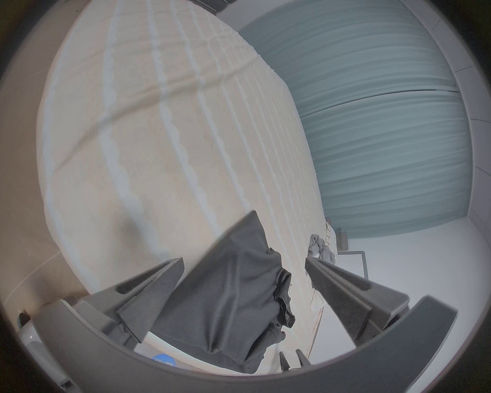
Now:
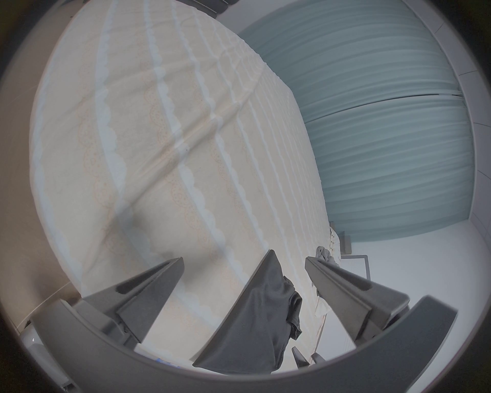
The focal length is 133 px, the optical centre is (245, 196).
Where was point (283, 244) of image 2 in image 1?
[269, 213]
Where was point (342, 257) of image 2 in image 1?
[339, 253]
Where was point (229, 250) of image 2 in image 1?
[200, 191]
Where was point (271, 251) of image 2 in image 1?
[253, 212]
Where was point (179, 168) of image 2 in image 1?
[160, 106]
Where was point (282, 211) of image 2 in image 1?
[268, 179]
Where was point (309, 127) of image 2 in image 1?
[305, 121]
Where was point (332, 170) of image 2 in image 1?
[328, 164]
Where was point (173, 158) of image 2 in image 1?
[156, 97]
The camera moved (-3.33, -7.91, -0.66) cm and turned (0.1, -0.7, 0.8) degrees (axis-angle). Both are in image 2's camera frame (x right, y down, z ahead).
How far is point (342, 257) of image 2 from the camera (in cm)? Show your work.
Same point in image 1: (339, 253)
Lens distortion: too large to triangulate
Estimated depth ≈ 133.1 cm
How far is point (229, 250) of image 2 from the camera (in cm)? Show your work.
Same point in image 1: (200, 191)
Lens distortion: small
With the camera's turn undone = (200, 191) rotated by (-0.1, 0.7, -0.8) degrees = (202, 192)
Disparity in y = 192 - 250 = -58 px
Pixels from centre = 192 - 196 = -4 px
Depth = (focal length × move down - pixels from centre × move ahead) / disparity = (133 × (-7.91) - (-4) × (-0.66)) / (-58) = (-1052.03 - 2.64) / (-58) = -1054.67 / (-58) = 18.2 cm
